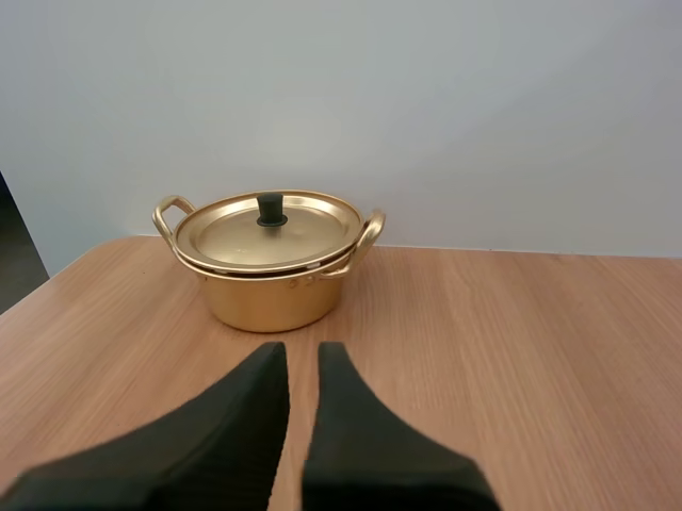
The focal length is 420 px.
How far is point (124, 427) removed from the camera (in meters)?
0.274

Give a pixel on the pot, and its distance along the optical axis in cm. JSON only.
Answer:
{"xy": [273, 293], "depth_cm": 33.1}

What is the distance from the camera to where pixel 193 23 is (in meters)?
0.399

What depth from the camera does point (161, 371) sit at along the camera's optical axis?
32.1 centimetres

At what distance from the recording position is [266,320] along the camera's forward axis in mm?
347

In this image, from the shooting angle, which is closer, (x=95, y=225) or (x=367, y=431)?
(x=367, y=431)

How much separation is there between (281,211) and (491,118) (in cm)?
23.4

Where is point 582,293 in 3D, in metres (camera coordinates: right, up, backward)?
(0.233, -0.039, -0.411)

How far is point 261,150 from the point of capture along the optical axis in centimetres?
45.8

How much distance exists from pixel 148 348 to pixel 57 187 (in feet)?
0.963

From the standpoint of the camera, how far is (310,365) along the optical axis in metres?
0.326

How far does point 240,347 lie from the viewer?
34.5cm

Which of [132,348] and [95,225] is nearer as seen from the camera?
[132,348]

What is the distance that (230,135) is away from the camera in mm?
452

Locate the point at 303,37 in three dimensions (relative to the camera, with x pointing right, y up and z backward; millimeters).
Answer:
(-44, 210, -398)

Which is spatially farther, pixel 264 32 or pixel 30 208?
pixel 30 208

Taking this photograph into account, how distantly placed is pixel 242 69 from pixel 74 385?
32.2 centimetres

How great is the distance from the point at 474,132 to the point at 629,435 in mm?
298
